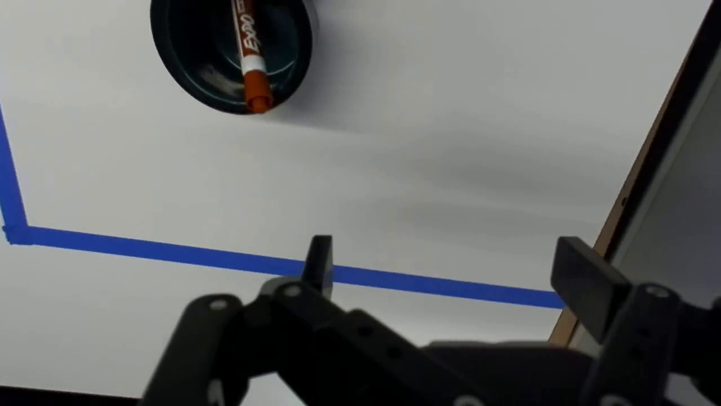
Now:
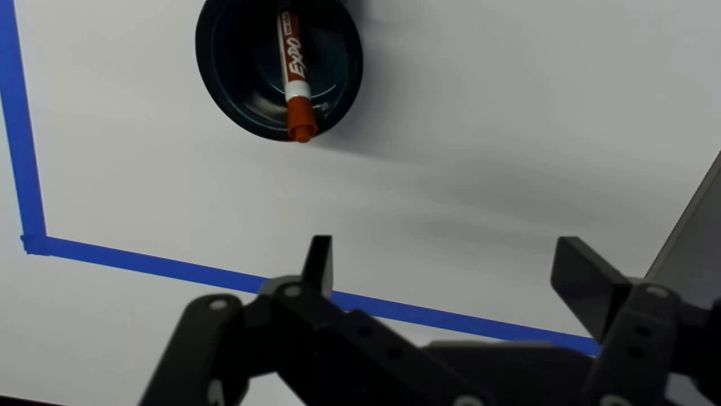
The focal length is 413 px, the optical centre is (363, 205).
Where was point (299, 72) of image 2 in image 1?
[254, 47]
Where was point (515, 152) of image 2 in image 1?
[470, 116]
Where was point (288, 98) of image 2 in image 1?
[244, 72]
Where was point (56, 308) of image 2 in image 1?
[45, 295]
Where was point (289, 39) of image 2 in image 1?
[243, 16]
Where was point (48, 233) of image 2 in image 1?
[30, 223]
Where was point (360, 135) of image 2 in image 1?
[323, 108]
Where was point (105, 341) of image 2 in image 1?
[96, 325]
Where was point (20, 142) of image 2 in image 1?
out of view
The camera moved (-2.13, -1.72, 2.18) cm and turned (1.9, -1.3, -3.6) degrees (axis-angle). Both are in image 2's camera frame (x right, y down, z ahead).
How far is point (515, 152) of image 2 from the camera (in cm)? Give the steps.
In image 1: (470, 116)
Lens distortion: small
Without the rotation = (470, 116) rotated by (-1.9, 1.3, 3.6) degrees = (484, 137)
Shift in x = 484 - 515 = -31 px
Pixels from centre = 484 - 363 = 121 px
Depth = (focal length * move right - pixels from centre * move ahead) / shift = (413 * (-2.13) - 121 * 2.18) / (-31) = (-879.69 - 263.78) / (-31) = -1143.47 / (-31) = 36.9 cm
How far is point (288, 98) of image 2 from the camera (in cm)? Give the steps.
In image 1: (244, 72)
Lens distortion: small
Without the rotation = (244, 72) rotated by (-1.9, 1.3, 3.6) degrees = (263, 81)
Shift in x = 263 - 288 = -25 px
Pixels from centre = 263 - 363 = -100 px
Depth = (focal length * move right - pixels from centre * move ahead) / shift = (413 * (-2.13) - (-100) * 2.18) / (-25) = (-879.69 - (-218)) / (-25) = -661.69 / (-25) = 26.5 cm
